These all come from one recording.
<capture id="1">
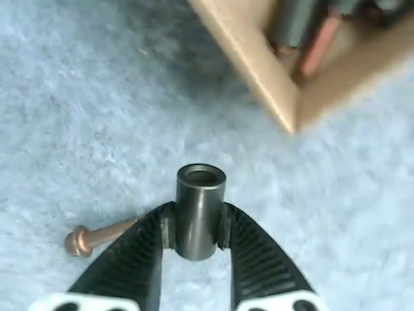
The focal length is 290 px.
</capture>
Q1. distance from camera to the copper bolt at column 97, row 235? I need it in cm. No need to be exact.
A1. From the lens, the copper bolt at column 97, row 235 is about 18 cm away.

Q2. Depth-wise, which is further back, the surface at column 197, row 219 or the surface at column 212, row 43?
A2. Of the surface at column 197, row 219 and the surface at column 212, row 43, the one farther from the camera is the surface at column 212, row 43.

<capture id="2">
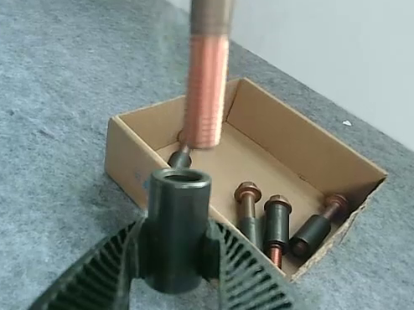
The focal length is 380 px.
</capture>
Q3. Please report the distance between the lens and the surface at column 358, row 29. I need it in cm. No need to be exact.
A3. Looking through the camera, the surface at column 358, row 29 is about 43 cm away.

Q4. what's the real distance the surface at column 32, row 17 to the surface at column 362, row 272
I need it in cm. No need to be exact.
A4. The estimated distance from the surface at column 362, row 272 to the surface at column 32, row 17 is 44 cm.

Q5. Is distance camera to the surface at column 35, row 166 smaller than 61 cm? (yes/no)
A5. Yes

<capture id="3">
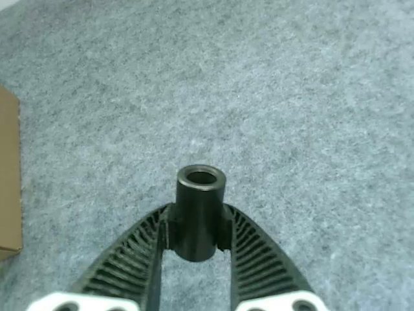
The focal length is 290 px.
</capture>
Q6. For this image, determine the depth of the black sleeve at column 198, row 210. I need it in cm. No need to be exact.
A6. Along the camera's viewing axis, the black sleeve at column 198, row 210 is 10 cm out.

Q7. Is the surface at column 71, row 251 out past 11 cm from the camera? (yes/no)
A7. Yes

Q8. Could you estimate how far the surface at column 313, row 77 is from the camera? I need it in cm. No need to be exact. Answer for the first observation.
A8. The depth at the surface at column 313, row 77 is 15 cm.

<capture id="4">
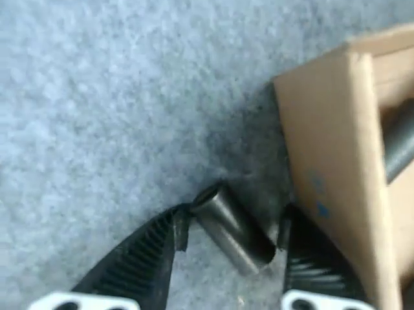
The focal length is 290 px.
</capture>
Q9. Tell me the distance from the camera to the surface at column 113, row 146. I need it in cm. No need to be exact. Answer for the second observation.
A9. The surface at column 113, row 146 is at a depth of 26 cm.

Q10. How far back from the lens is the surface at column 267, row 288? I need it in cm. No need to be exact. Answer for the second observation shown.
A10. The camera sees the surface at column 267, row 288 at a depth of 9 cm.

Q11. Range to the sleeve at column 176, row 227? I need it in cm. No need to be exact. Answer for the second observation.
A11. The distance between the lens and the sleeve at column 176, row 227 is 11 cm.

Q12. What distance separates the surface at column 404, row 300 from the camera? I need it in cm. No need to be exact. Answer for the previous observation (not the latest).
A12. Relative to the camera, the surface at column 404, row 300 sits at a depth of 13 cm.

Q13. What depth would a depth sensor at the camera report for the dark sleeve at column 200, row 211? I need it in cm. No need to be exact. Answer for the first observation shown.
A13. The dark sleeve at column 200, row 211 lies at roughly 11 cm from the camera.

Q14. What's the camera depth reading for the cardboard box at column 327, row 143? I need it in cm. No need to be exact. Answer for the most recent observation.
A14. Relative to the camera, the cardboard box at column 327, row 143 sits at a depth of 8 cm.

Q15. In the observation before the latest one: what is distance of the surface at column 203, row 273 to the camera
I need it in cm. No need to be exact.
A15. Relative to the camera, the surface at column 203, row 273 sits at a depth of 16 cm.

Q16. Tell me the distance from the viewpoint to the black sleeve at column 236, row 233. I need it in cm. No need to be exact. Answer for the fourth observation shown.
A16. In camera coordinates, the black sleeve at column 236, row 233 has a depth of 10 cm.

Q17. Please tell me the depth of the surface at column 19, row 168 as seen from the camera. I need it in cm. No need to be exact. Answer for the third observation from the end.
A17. The surface at column 19, row 168 has a depth from the camera of 27 cm.

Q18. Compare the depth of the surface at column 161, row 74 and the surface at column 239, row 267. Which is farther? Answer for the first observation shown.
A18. Given the surface at column 161, row 74 and the surface at column 239, row 267, the farther one from the lens is the surface at column 161, row 74.

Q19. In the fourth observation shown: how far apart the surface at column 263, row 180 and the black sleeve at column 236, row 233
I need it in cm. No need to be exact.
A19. The distance from the surface at column 263, row 180 to the black sleeve at column 236, row 233 is 3 cm.

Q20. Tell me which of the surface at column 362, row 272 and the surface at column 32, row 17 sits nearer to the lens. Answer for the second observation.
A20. Of the surface at column 362, row 272 and the surface at column 32, row 17, the camera is closer to the surface at column 362, row 272.

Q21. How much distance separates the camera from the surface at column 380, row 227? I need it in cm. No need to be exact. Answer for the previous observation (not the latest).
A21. Relative to the camera, the surface at column 380, row 227 sits at a depth of 15 cm.

